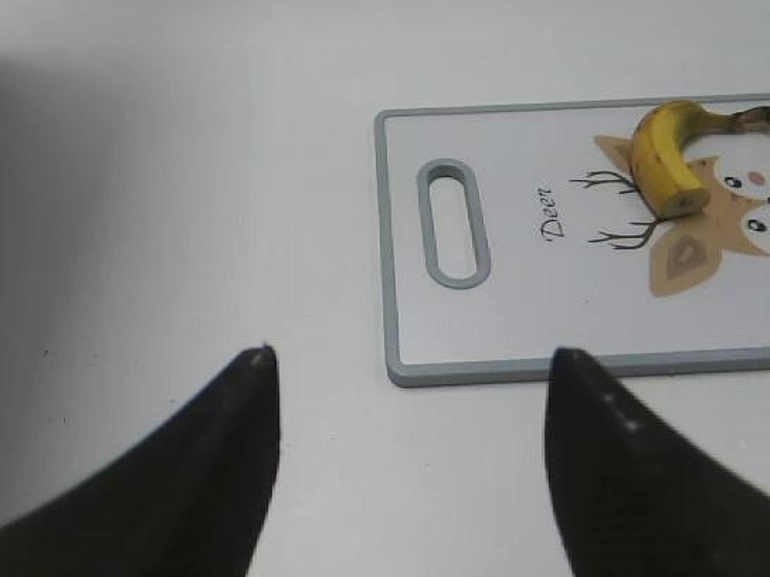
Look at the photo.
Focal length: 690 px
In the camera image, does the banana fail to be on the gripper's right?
No.
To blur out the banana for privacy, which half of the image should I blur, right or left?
Right.
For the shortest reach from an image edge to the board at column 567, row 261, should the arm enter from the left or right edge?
Right.
